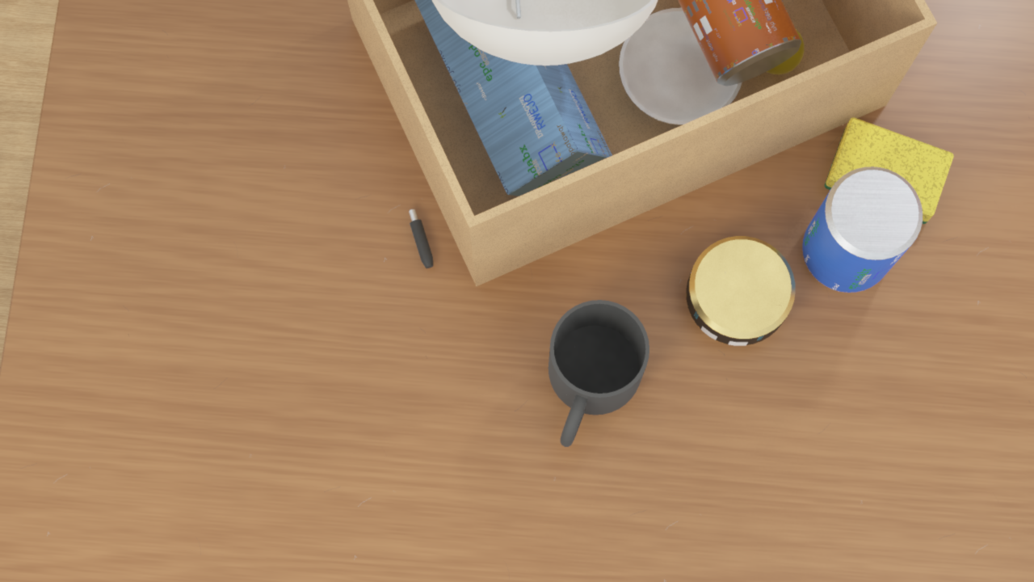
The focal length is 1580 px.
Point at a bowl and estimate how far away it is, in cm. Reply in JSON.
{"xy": [670, 71], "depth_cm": 133.9}
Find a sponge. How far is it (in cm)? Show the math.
Pixel: (895, 157)
Opposite edges: (836, 151), (941, 189)
Size in pixels = √((941 − 836)² + (189 − 151)²) = 112 px
True size ≈ 9.1 cm
Distance from the camera = focal length × true size / size in pixels = 1580 × 9.1 / 112 = 128.4 cm
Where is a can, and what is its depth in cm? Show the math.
Pixel: (862, 229)
Opposite edges: (823, 201), (899, 258)
Size in pixels = √((899 − 823)² + (258 − 201)²) = 95 px
True size ≈ 7.1 cm
Distance from the camera = focal length × true size / size in pixels = 1580 × 7.1 / 95 = 118.1 cm
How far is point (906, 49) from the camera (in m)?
1.20
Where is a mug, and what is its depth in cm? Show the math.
Pixel: (596, 360)
Opposite edges: (588, 302), (608, 412)
Size in pixels = √((608 − 588)² + (412 − 302)²) = 112 px
True size ≈ 8.9 cm
Distance from the camera = focal length × true size / size in pixels = 1580 × 8.9 / 112 = 125.6 cm
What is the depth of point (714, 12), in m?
1.25
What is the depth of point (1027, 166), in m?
1.32
